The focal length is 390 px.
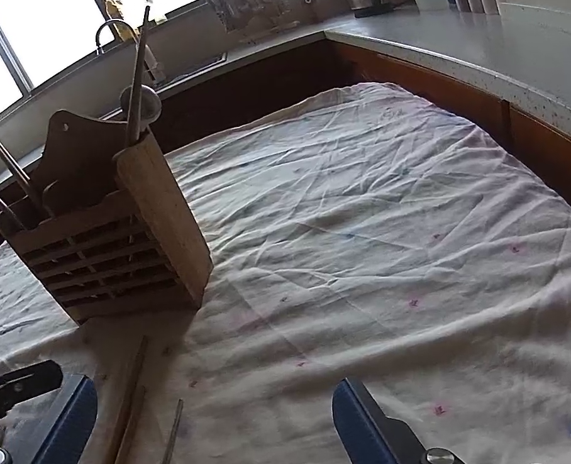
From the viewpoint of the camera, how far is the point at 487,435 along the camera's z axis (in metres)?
0.152

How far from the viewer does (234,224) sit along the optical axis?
0.394 meters

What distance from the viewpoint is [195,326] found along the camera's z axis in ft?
0.935

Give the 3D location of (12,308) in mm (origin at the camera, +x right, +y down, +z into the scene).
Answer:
(-358, 95, 413)

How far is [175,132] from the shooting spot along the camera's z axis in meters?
1.284

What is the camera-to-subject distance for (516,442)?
0.142 metres

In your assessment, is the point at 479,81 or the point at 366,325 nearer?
the point at 366,325

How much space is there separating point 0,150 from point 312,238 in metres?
0.312

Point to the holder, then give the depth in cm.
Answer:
[116,248], 27.4 cm

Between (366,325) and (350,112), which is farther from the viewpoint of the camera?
(350,112)

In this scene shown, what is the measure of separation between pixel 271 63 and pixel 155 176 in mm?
1059

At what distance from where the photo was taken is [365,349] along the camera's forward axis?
221mm

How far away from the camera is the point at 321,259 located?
30.5 cm

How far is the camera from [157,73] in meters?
1.541

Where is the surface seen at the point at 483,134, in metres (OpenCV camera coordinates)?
(0.226, -0.113, 0.386)

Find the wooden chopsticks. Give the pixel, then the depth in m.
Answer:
[110, 461], 0.196 m

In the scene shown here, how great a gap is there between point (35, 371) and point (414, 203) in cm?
31.1

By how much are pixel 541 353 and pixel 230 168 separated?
43.4 cm
